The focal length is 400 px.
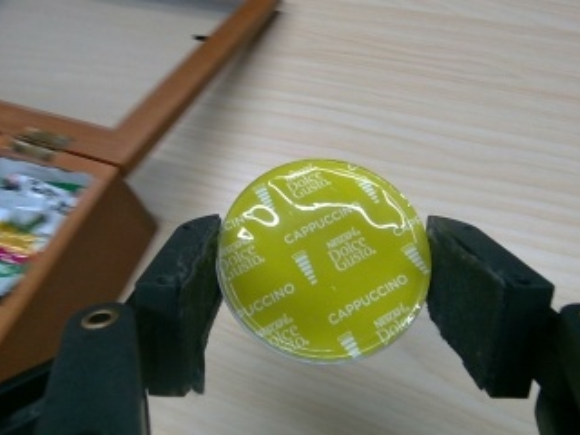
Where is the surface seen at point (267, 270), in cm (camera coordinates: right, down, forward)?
(-0.5, 1.2, 9.1)

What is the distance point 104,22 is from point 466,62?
0.858 ft

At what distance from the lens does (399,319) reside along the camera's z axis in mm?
88

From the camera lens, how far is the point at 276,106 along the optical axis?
0.240 meters

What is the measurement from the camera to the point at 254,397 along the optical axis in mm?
159

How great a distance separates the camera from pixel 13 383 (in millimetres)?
62

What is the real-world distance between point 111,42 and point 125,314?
0.280m

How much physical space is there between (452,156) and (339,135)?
0.062 meters

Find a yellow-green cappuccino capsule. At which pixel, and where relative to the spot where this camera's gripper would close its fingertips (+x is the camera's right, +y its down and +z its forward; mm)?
(323,260), offset (0, 3, -22)

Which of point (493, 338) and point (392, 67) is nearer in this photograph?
point (493, 338)

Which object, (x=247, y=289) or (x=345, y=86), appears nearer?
(x=247, y=289)

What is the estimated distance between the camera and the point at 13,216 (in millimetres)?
156

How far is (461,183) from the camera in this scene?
7.96 inches

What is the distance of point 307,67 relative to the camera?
0.255 m

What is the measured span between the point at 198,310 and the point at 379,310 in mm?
40

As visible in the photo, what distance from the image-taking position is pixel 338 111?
0.234 m

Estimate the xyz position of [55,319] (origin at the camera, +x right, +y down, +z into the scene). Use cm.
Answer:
(-8.8, 3.8, 14.6)

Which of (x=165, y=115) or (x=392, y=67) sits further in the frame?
(x=392, y=67)
